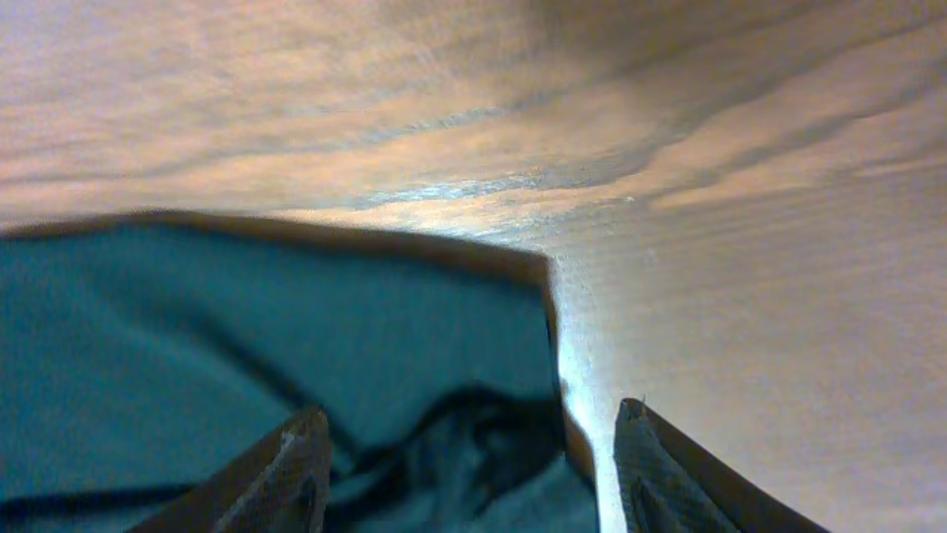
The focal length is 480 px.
Question: which way to nudge the arm for the dark cloth at (182, 332), left or right
Answer: left

Question: if the hand moves 70 mm straight ahead, does it still fall short of the dark cloth at (182, 332)
Answer: yes

